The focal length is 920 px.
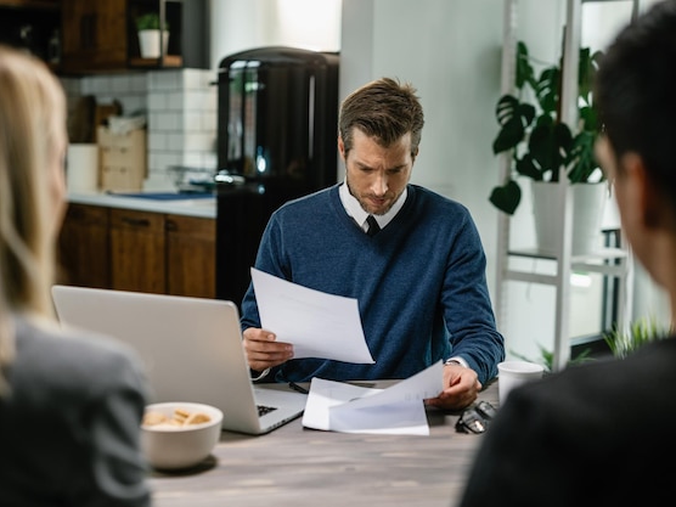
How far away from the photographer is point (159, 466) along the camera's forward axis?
1285 mm

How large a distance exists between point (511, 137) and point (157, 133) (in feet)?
7.72

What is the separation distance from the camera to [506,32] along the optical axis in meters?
3.53

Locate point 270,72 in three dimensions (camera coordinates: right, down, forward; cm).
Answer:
(-27, -72, 366)

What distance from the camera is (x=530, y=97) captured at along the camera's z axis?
12.9 ft

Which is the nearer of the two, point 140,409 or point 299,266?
point 140,409

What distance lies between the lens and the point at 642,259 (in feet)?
2.40

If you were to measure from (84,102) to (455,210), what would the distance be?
4030 millimetres

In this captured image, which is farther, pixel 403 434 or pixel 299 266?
pixel 299 266

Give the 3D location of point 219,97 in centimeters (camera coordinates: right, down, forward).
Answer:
(-50, -66, 391)

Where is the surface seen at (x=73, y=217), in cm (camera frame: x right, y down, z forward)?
(-149, -21, 521)

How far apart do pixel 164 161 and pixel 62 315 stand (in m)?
3.71

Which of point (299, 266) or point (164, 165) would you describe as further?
point (164, 165)

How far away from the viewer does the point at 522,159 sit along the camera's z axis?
353 cm

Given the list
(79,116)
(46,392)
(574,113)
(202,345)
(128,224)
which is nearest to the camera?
(46,392)

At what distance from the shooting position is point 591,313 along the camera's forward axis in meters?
4.40

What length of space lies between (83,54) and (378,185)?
12.1 ft

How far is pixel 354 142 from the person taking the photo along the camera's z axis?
211 cm

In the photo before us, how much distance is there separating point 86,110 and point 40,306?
5.07 meters

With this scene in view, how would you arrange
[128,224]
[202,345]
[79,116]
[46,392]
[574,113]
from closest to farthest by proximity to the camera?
[46,392] → [202,345] → [574,113] → [128,224] → [79,116]

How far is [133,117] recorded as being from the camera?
17.5 ft

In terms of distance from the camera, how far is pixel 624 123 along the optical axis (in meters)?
0.69

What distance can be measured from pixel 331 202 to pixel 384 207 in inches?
5.4
